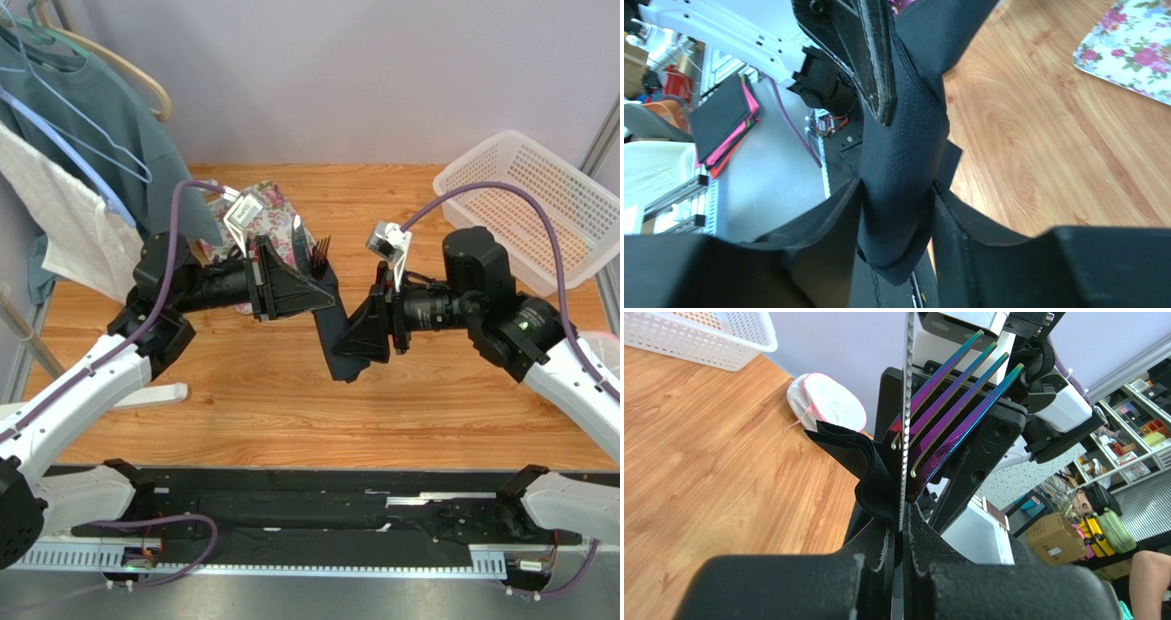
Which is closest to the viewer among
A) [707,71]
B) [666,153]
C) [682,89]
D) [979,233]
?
[979,233]

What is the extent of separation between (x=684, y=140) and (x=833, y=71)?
1.410m

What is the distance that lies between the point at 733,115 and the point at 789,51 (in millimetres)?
416

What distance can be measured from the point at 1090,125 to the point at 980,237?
1.243ft

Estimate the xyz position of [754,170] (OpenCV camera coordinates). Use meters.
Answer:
(-0.340, 0.043, 0.665)

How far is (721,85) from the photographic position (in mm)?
827

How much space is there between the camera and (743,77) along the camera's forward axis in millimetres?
809

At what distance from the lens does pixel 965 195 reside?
1.347 ft

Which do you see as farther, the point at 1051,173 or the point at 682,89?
the point at 682,89

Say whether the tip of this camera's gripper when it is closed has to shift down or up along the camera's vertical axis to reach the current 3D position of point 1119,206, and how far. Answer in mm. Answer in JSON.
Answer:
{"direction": "down", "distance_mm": 46}

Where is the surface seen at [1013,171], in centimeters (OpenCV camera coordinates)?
(16.9, 2.6, 38.9)

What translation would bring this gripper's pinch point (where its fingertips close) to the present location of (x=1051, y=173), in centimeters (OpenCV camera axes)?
(21.0, 1.0, 21.6)

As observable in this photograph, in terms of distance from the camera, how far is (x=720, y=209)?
0.678 metres

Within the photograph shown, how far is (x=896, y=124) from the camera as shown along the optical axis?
10.0 cm

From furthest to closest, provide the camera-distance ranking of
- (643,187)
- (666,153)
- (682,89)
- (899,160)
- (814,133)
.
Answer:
(682,89) > (666,153) > (643,187) > (814,133) > (899,160)

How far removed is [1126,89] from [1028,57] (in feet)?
0.449

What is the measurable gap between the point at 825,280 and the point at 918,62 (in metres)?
0.071

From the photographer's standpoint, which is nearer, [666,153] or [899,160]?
[899,160]

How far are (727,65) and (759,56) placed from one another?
0.638m

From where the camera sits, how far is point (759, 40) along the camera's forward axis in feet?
1.333

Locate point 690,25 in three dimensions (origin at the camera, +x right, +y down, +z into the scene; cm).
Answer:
(-26.5, -16.7, 35.6)

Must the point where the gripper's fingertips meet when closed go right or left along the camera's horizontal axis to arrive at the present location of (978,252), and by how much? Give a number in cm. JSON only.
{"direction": "right", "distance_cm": 1.8}

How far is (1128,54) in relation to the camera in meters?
0.363

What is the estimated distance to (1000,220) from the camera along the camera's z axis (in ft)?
1.238

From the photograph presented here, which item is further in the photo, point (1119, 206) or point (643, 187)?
point (643, 187)

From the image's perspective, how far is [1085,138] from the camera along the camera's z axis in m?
0.359

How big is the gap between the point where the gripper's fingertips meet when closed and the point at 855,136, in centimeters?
39.8
